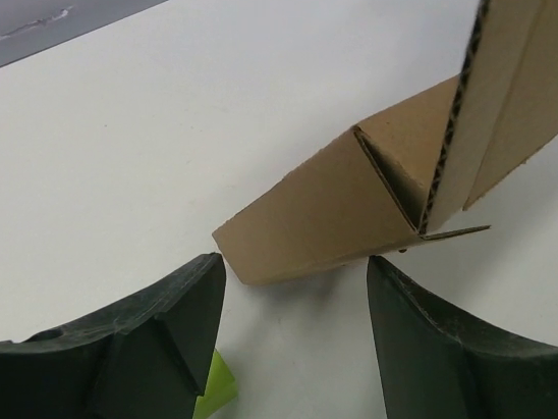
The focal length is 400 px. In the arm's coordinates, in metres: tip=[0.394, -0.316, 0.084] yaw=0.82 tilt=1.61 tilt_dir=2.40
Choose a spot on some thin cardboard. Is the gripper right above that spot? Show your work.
Thin cardboard: pixel (382, 215)
Spot straight below the gripper: (294, 260)
Gap right in the image ≈ 0.022 m
Gap up in the image ≈ -0.016 m, ignoring height (the point only appears above the landing spot because of the viewpoint)
Image right, in the arm's axes = (cos(yaw), sin(yaw)) = (cos(0.82), sin(0.82)) = (0.682, 0.731)
Image up, in the arm's axes = (-sin(yaw), cos(yaw)) = (-0.731, 0.682)
Move = gap right × image right + gap up × image up = 0.022 × (0.682, 0.731) + (-0.016) × (-0.731, 0.682) = (0.027, 0.005) m
New position = tip + move = (0.394, -0.316) + (0.027, 0.005) = (0.421, -0.311) m
Distance to move = √(0.027² + 0.005²) = 0.027 m
Lined up (within 0.02 m)? 0.027 ≥ 0.02, so no
